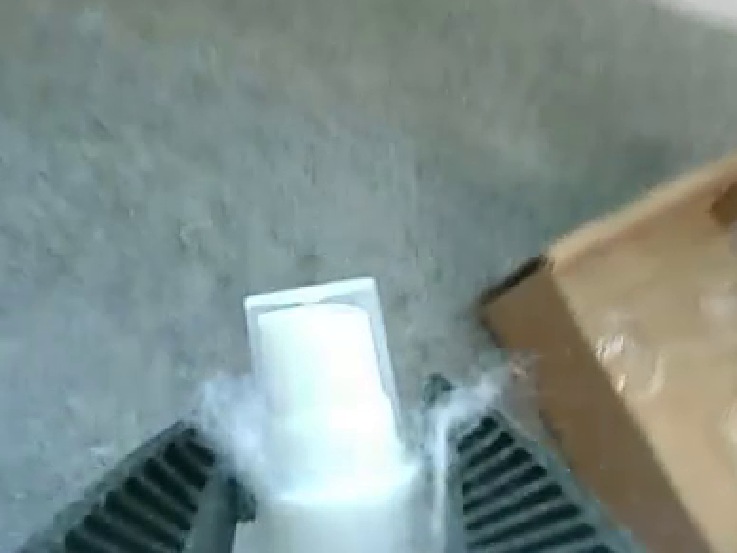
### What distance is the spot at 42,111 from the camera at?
28.0cm.

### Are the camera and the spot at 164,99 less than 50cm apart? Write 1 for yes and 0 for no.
1

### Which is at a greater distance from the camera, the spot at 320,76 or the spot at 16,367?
The spot at 320,76.

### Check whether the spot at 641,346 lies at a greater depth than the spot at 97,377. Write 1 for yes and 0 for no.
1

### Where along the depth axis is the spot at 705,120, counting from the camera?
46.5cm.

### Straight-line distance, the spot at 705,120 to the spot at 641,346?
16.2cm.

